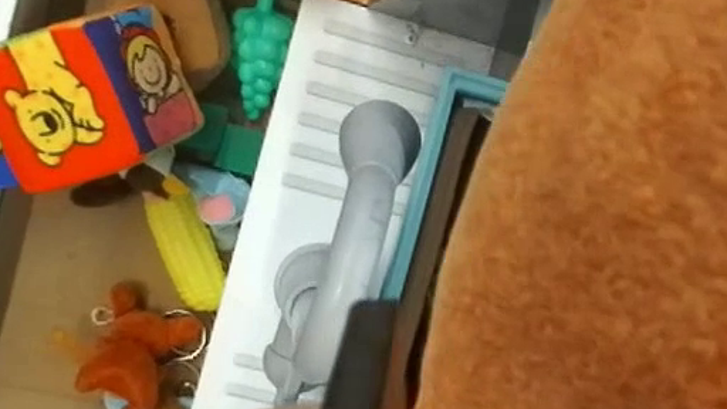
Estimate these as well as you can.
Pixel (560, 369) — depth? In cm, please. Roughly 15.8 cm from the viewpoint.
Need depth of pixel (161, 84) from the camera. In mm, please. That's 573 mm.
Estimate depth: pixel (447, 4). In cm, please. 45.4 cm, roughly.
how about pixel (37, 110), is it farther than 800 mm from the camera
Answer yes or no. No
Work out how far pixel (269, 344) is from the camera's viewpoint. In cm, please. 55.3 cm or so.
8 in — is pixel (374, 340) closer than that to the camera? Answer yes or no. Yes
